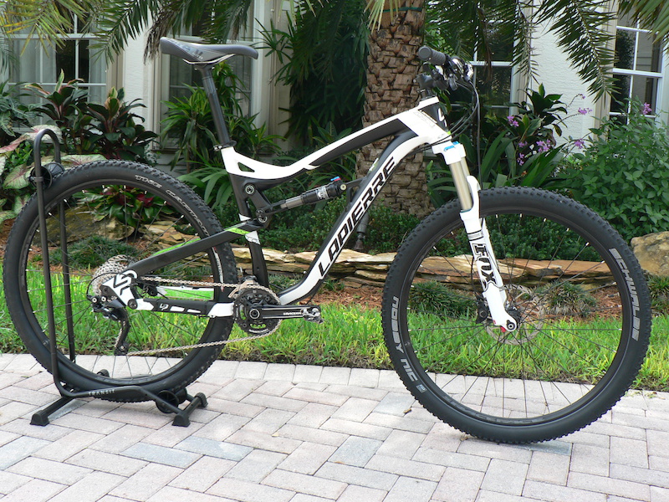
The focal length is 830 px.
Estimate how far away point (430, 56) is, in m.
1.989
